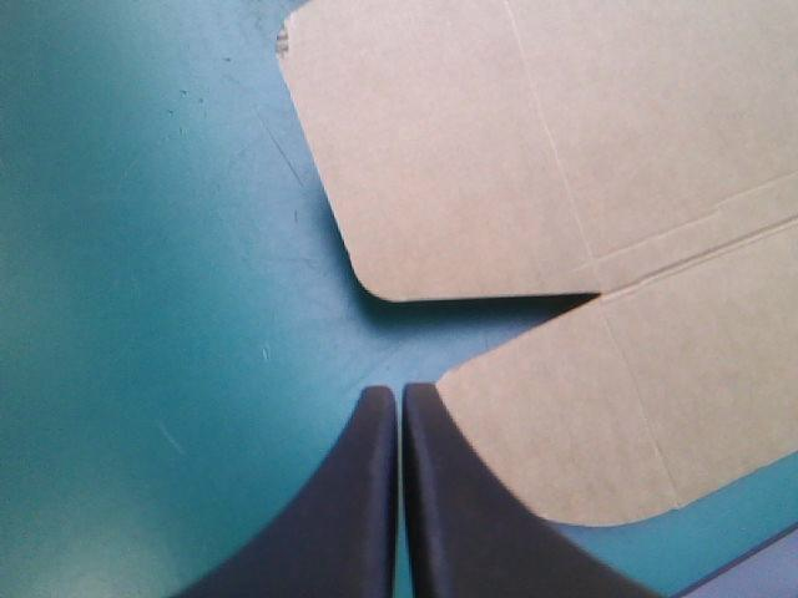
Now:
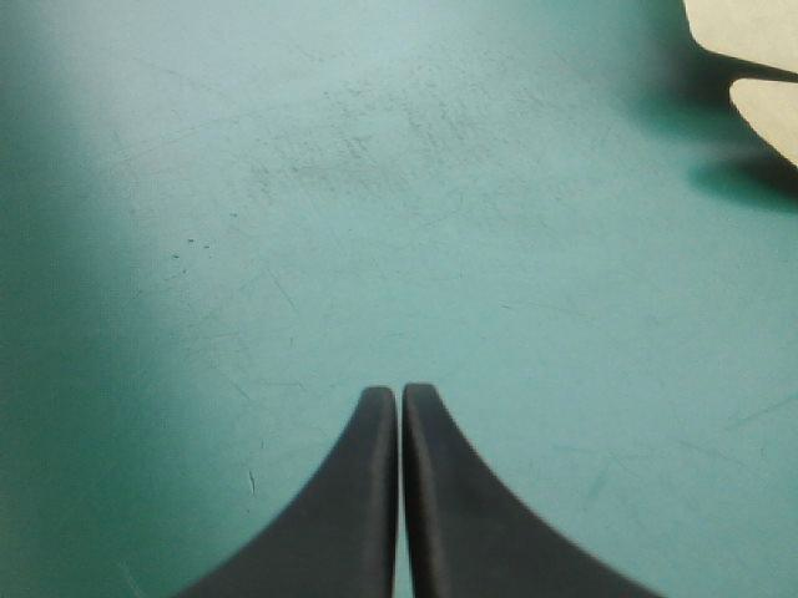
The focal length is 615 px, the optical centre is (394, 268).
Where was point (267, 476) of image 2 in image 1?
[279, 349]
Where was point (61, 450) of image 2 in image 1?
[89, 320]
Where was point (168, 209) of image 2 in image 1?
[156, 47]
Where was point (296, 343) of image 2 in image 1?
[301, 215]
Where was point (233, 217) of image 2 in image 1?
[228, 58]
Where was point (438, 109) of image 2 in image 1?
out of view
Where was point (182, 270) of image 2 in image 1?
[179, 127]
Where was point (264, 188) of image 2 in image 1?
[260, 19]
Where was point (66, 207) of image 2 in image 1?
[45, 41]
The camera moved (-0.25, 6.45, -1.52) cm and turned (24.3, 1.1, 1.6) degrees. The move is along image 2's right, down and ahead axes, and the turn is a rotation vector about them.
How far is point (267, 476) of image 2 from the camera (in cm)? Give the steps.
Match in image 1: (279, 349)
Lens distortion: small
With the camera's turn undone = (279, 349) rotated by (-24.3, -1.1, -1.6) degrees = (253, 655)
Disparity in y = 655 - 476 = 179 px
Pixels from centre = 655 - 268 = 387 px
Depth = (focal length * move down - pixels from centre * move ahead) / disparity = (615 * 6.45 - 387 * (-1.52)) / 179 = (3966.75 - (-588.24)) / 179 = 4554.99 / 179 = 25.4 cm
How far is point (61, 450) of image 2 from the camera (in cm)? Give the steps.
Match in image 1: (89, 320)
Lens distortion: small
With the camera's turn undone = (89, 320) rotated by (-24.3, -1.1, -1.6) degrees = (34, 624)
Disparity in y = 624 - 450 = 174 px
Pixels from centre = 624 - 268 = 356 px
Depth = (focal length * move down - pixels from centre * move ahead) / disparity = (615 * 6.45 - 356 * (-1.52)) / 174 = (3966.75 - (-541.12)) / 174 = 4507.87 / 174 = 25.9 cm
